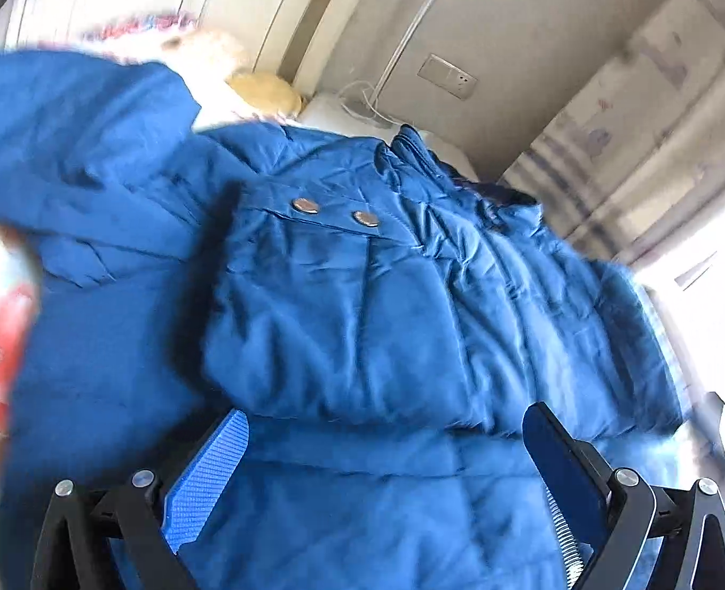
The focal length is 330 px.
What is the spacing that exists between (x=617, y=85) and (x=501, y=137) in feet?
1.53

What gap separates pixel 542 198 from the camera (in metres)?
0.77

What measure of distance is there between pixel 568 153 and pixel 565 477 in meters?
0.88

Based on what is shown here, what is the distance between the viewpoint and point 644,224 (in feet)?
1.66

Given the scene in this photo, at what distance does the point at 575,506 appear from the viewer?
0.06m

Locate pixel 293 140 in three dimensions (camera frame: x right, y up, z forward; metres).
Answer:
(-0.056, 0.121, 0.235)

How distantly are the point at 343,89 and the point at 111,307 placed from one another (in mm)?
972

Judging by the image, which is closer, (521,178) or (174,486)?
(174,486)

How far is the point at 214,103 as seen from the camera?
0.862ft

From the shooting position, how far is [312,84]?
81.2 cm

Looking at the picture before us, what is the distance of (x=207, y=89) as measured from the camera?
26.1 cm

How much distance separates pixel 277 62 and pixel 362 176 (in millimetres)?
815

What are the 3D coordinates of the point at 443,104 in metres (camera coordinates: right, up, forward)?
(0.241, 0.604, 0.889)

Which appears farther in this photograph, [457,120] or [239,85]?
[457,120]

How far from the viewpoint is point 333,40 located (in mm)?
711

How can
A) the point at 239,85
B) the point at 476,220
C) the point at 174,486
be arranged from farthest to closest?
the point at 239,85, the point at 476,220, the point at 174,486

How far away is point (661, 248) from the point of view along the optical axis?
1.337ft

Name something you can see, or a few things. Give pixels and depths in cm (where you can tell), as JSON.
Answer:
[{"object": "wall socket", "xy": [447, 77], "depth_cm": 82.0}, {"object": "large blue quilted jacket", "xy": [395, 525]}]
